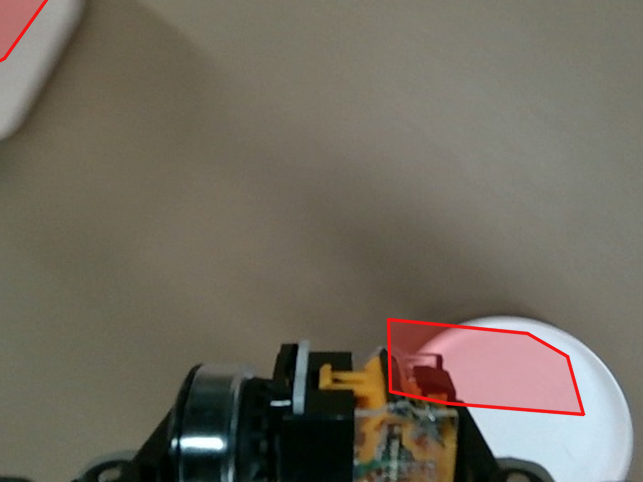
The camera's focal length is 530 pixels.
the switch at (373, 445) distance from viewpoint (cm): 12.3
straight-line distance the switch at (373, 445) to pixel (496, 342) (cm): 33.4
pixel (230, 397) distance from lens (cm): 13.2
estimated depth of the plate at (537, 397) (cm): 42.7
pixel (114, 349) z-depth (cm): 51.7
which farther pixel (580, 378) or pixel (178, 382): pixel (178, 382)
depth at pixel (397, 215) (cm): 43.7
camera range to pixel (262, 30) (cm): 44.6
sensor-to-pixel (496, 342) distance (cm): 42.8
